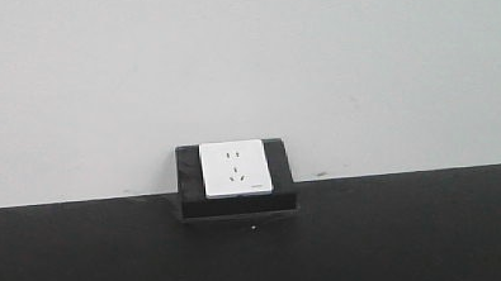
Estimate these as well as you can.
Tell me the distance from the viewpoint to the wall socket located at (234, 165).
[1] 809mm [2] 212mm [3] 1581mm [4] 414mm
[1]

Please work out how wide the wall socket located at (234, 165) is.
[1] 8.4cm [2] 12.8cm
[1]

